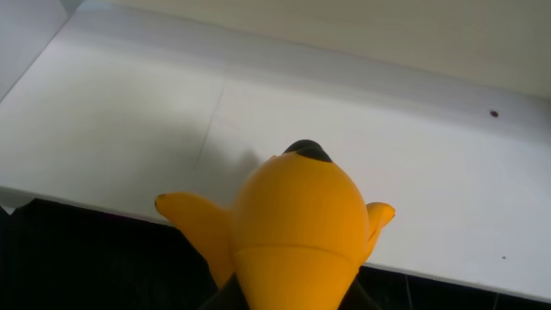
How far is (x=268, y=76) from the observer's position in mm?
277

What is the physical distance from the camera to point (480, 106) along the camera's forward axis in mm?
286

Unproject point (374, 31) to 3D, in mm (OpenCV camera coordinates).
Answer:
(90, -112, 276)

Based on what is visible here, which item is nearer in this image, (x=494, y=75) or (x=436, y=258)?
(x=436, y=258)

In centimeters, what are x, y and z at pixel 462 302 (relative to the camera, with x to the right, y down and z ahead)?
(17.7, 14.0, 28.1)

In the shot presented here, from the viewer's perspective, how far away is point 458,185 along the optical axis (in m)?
0.24

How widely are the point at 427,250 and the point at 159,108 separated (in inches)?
9.05

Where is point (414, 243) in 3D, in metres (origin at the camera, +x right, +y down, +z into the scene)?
(0.098, 0.062, 0.211)

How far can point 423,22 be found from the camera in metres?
0.26

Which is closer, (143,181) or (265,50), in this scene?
(143,181)

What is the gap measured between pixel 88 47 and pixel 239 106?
15.1 centimetres

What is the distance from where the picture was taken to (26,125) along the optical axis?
0.23 m

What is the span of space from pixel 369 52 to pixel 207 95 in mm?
162

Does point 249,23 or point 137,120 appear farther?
point 249,23

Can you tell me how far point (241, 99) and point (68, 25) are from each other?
183mm

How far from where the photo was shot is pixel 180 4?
0.29 meters

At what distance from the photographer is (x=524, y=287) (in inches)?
8.03

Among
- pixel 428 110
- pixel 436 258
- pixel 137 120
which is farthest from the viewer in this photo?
pixel 428 110

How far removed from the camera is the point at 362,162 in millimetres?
240

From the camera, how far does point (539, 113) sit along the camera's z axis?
289 mm

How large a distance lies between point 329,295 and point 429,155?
8.66 inches

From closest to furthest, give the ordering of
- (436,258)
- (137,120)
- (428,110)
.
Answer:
(436,258) < (137,120) < (428,110)

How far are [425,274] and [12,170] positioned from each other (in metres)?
0.29
